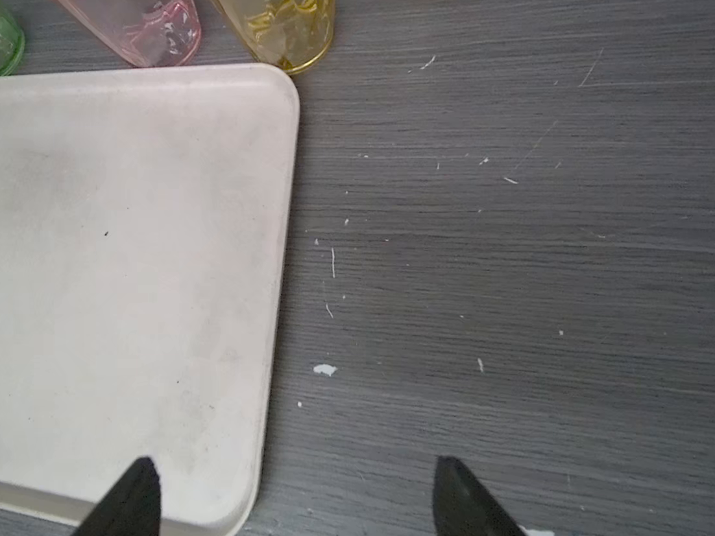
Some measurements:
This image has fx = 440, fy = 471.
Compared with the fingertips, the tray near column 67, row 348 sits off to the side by fifteen centimetres to the left.
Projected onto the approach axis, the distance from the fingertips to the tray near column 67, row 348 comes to fifteen centimetres.
